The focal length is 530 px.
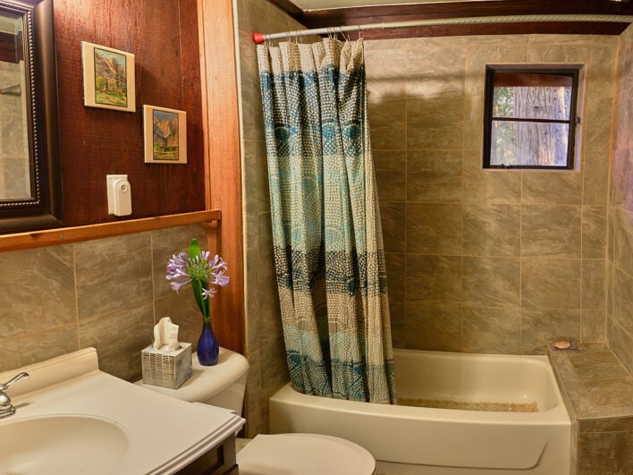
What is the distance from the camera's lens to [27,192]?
1461 mm

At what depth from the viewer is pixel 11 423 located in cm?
128

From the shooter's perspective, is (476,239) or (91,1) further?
(476,239)

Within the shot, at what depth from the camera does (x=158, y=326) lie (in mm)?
1728

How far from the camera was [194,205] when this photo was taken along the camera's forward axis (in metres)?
2.10

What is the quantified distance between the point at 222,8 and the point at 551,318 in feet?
7.61

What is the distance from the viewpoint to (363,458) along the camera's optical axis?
1880 mm

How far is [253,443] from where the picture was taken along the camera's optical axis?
2.00m

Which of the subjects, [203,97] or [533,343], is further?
[533,343]

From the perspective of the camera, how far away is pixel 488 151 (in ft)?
9.70

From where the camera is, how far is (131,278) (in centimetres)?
179

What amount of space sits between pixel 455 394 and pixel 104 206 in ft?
7.28

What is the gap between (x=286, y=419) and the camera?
2369 mm

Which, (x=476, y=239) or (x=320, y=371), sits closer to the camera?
(x=320, y=371)

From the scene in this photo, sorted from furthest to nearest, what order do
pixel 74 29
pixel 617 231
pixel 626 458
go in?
pixel 617 231 → pixel 626 458 → pixel 74 29

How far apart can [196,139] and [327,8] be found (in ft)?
4.14

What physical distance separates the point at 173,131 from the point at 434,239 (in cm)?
166

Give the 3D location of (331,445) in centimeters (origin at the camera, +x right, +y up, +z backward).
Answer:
(6, -78, -199)

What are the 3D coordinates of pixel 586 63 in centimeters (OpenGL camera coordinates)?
(142, 91, -275)

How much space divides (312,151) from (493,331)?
1.56m

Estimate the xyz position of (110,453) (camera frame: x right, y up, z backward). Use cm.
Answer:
(-50, -52, -128)

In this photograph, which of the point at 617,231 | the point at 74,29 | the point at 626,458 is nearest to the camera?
the point at 74,29

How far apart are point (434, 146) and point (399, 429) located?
5.05 feet
